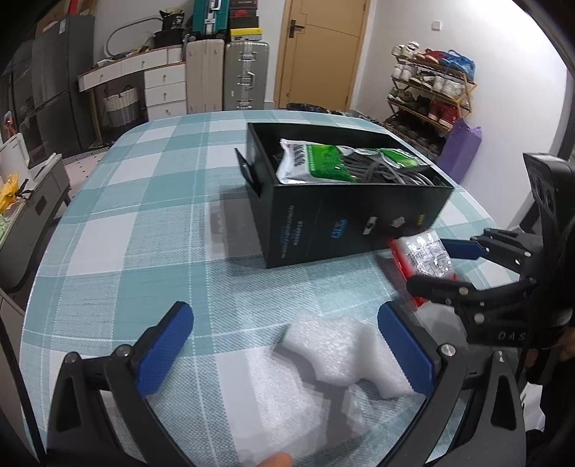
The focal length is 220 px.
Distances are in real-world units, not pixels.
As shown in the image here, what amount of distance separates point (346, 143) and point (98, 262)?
0.936 feet

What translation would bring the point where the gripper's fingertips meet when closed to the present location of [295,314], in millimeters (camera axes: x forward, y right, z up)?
(14, 6, -16)

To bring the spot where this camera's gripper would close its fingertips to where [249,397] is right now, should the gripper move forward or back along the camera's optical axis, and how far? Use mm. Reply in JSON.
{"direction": "back", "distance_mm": 29}

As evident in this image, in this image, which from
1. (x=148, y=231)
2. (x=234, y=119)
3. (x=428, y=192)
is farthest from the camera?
(x=234, y=119)

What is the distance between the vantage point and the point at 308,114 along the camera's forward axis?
1.677ft

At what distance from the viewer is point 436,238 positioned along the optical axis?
170mm

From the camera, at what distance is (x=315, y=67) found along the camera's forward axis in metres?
1.815

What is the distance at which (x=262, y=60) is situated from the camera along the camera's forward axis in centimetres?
129.5

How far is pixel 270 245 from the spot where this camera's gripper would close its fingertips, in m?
0.037

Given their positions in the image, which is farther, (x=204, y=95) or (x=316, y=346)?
(x=204, y=95)

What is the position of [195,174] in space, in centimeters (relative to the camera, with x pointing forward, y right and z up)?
(25.1, -11.3, 8.0)

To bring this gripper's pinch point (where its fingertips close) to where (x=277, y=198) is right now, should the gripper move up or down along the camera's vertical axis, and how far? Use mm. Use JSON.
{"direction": "up", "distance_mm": 57}

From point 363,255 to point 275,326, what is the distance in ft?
0.336

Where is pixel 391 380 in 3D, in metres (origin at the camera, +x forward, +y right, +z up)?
(0.100, 0.063, -0.085)

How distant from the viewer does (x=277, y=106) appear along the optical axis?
2088 mm

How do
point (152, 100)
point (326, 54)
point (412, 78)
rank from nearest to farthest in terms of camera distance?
point (412, 78)
point (152, 100)
point (326, 54)

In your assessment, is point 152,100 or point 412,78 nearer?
point 412,78

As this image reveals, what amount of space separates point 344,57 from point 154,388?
2761mm

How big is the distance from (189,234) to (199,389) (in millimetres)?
128

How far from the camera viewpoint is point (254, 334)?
0.130m

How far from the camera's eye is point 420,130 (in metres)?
1.300

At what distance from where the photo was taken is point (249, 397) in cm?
10.1

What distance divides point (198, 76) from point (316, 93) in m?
1.347

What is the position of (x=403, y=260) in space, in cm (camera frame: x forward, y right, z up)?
(16.4, 9.6, -1.8)

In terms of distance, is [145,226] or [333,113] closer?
[145,226]

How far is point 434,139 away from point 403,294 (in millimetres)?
1610

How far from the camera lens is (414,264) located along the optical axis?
0.512ft
